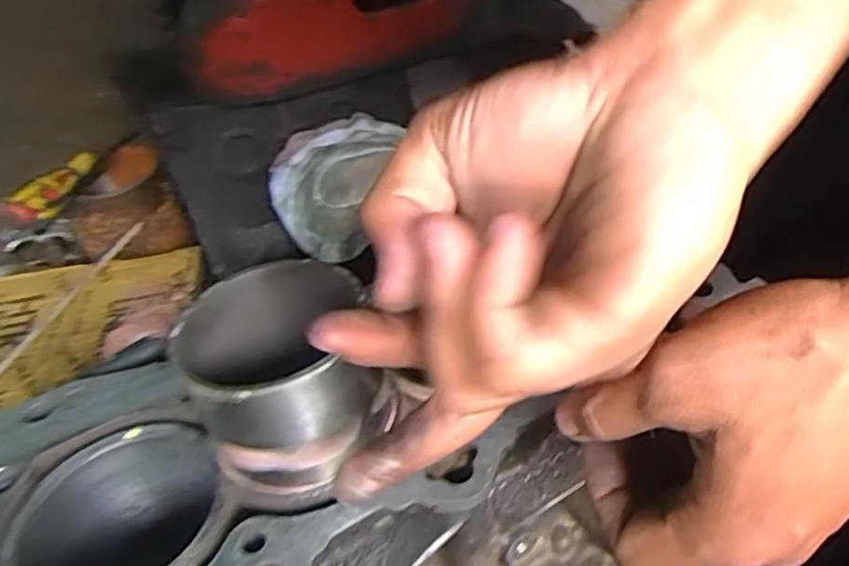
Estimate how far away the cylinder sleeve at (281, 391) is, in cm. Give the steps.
Endpoints: (228, 277), (325, 485)
Actual size ~ 9.8 cm
Size in the image = sqrt((325 - 228)**2 + (485 - 277)**2) = 230 px
Focal length ~ 700 px
Depth = focal length * actual size / size in the image = 700 * 9.8 / 230 = 29.8 cm
